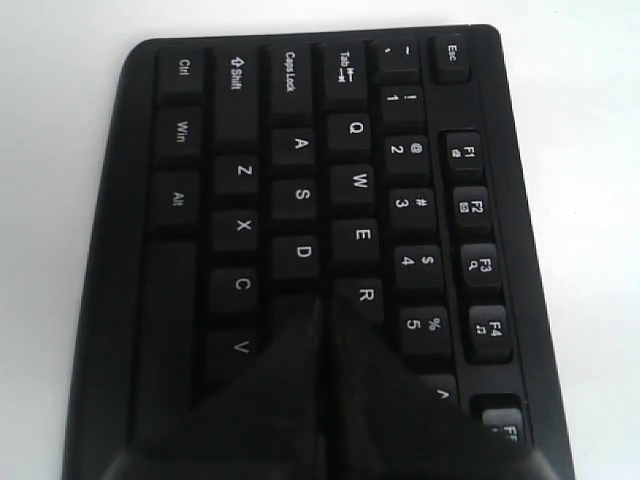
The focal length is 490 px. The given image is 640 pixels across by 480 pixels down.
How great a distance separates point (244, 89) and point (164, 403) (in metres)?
0.103

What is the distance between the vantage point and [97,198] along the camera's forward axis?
177mm

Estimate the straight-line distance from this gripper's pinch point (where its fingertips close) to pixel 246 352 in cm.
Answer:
3.3

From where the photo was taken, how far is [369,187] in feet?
0.521

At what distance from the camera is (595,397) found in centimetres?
16.2

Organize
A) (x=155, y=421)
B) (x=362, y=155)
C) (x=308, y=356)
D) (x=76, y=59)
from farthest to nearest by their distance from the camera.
1. (x=76, y=59)
2. (x=362, y=155)
3. (x=155, y=421)
4. (x=308, y=356)

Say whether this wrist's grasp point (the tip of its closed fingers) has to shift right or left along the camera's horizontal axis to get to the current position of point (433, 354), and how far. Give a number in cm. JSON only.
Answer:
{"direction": "right", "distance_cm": 3.1}

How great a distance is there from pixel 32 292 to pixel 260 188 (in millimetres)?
85

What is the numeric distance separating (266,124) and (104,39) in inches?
3.27

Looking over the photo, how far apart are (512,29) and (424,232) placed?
0.105 m

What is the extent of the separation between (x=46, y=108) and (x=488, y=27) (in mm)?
167

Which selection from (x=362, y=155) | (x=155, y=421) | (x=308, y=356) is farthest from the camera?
(x=362, y=155)

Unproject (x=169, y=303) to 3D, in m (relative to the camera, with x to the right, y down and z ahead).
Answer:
(-0.045, 0.026, 0.150)

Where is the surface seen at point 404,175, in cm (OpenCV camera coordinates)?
(2.8, -1.4, 16.0)

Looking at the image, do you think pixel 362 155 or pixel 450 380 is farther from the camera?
pixel 362 155

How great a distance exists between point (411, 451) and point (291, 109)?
0.130 m

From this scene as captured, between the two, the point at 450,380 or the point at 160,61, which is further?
the point at 160,61

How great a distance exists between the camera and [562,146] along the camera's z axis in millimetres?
188

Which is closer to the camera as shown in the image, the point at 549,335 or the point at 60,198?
the point at 549,335

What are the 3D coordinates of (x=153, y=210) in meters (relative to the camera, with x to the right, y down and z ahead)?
(-0.053, -0.003, 0.159)

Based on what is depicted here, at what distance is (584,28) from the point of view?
0.668 ft

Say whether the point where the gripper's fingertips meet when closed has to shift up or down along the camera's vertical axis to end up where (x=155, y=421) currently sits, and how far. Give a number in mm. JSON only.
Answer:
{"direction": "down", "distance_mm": 23}

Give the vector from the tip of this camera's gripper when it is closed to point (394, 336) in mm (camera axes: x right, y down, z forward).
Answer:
(21, 1, 26)

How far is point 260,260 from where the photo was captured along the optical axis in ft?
0.505

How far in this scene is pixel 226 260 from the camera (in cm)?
15.4

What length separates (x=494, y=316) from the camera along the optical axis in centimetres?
14.6

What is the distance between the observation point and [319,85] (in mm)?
172
